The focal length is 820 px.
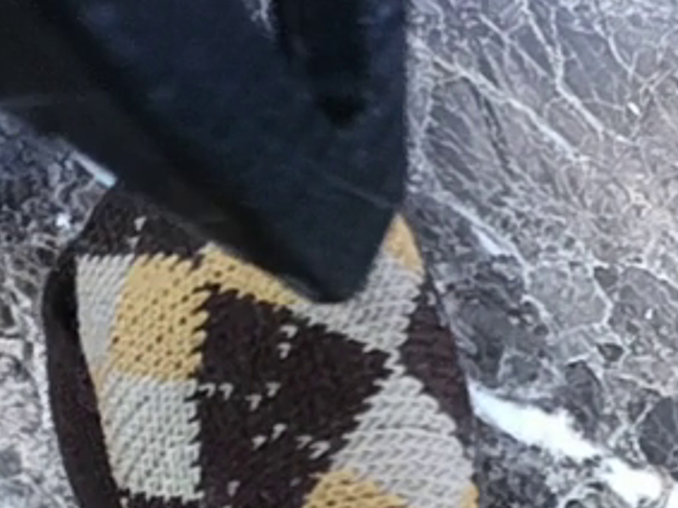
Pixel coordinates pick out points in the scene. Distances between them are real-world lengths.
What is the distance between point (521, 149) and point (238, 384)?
0.287 feet

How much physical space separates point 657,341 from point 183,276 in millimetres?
92

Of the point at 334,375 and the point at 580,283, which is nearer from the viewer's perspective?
the point at 334,375

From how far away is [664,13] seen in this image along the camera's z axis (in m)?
0.177

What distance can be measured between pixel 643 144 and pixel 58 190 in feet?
0.370

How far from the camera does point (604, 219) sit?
0.490 ft

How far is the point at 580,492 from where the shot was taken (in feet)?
0.418

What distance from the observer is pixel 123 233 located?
0.097m

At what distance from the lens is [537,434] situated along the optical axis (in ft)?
0.426

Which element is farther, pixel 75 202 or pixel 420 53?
pixel 420 53

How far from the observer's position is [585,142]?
0.156 meters

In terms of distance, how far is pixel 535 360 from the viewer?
135mm

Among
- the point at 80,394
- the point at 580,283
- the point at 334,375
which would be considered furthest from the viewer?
the point at 580,283

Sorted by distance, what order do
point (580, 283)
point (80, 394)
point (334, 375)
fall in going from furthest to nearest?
1. point (580, 283)
2. point (80, 394)
3. point (334, 375)

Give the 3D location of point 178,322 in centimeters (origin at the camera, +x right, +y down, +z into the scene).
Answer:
(-1.8, 0.8, 9.0)

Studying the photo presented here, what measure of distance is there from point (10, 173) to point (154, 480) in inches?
2.61

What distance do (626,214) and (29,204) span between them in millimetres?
108

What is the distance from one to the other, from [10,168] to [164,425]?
0.212 feet

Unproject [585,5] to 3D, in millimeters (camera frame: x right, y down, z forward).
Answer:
(55, -55, 172)

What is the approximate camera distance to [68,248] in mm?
127

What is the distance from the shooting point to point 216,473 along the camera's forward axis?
3.24 inches

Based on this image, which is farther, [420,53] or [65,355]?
[420,53]

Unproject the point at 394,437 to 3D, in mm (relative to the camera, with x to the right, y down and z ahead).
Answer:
(5, 17, 77)
